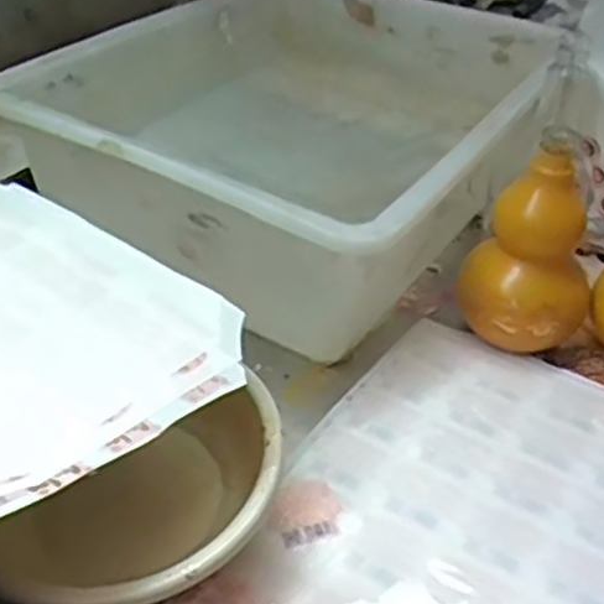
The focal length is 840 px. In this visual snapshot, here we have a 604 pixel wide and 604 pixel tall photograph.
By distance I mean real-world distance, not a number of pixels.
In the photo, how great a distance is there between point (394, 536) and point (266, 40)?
0.606 m

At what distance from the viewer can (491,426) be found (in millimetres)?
605

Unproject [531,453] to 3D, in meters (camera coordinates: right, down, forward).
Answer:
(0.158, 0.104, 0.583)

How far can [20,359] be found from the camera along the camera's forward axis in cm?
44.2

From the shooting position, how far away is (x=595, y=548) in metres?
0.522

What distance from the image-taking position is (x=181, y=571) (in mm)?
432

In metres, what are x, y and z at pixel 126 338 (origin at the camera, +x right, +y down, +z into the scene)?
(-0.096, 0.020, 0.463)

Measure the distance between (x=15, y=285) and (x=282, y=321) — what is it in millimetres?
214

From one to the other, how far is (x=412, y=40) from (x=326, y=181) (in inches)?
10.76

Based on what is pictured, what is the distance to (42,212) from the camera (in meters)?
0.560

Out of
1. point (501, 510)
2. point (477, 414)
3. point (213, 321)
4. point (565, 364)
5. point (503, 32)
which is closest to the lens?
point (213, 321)

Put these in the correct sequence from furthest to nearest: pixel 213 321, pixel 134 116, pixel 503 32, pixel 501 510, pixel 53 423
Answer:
pixel 503 32 > pixel 134 116 > pixel 501 510 > pixel 213 321 > pixel 53 423

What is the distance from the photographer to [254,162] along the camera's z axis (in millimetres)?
776

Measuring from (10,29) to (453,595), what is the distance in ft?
2.697

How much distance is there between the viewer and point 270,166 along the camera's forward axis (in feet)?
2.532

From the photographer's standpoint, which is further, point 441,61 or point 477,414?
point 441,61

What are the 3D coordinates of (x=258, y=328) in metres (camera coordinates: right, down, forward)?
(-0.034, 0.021, 0.651)

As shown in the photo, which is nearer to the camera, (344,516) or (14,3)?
(344,516)

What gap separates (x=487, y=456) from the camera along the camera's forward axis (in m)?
0.576

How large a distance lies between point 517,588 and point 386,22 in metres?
0.648

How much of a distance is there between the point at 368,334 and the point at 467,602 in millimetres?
250

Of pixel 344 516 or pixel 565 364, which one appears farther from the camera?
pixel 565 364

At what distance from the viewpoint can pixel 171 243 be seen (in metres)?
0.636
